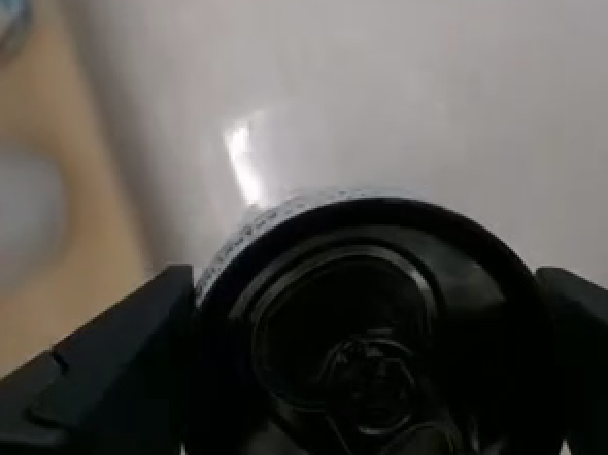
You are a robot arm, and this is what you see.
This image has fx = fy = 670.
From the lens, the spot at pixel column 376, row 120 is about 334 millimetres away.
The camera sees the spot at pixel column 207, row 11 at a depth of 341 millimetres.
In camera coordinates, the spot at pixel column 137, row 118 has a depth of 349 millimetres.
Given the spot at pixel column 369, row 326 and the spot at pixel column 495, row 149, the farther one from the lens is the spot at pixel column 495, row 149.
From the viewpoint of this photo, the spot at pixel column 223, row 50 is 342 millimetres away.
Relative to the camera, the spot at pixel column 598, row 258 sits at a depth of 325 millimetres.
